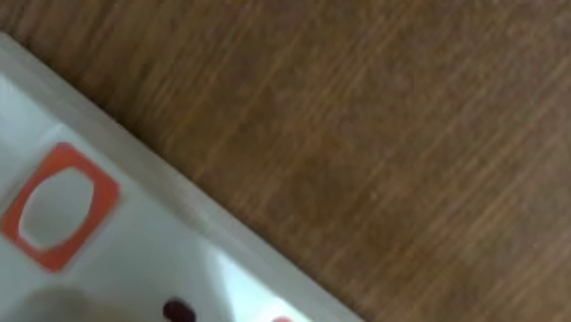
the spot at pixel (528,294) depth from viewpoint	12.6 cm
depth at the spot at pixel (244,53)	13.1 cm
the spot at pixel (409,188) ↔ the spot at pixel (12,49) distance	9.0 cm
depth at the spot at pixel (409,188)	12.8 cm
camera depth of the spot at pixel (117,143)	12.6 cm
